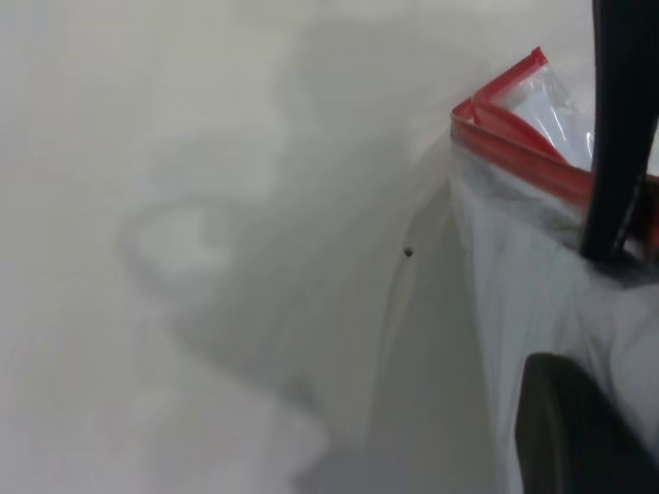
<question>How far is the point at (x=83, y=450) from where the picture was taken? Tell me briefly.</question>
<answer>24.4 cm, roughly.</answer>
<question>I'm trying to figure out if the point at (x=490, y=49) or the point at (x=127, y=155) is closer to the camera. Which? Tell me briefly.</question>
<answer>The point at (x=127, y=155) is closer.</answer>
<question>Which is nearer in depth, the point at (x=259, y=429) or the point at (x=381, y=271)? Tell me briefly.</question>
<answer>Going with the point at (x=259, y=429).</answer>
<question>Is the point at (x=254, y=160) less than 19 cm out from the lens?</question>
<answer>No</answer>
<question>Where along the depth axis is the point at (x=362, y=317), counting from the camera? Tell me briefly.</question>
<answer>Close to 28.9 cm.</answer>
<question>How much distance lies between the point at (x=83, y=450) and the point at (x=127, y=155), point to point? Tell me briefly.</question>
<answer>I get 14.0 cm.</answer>
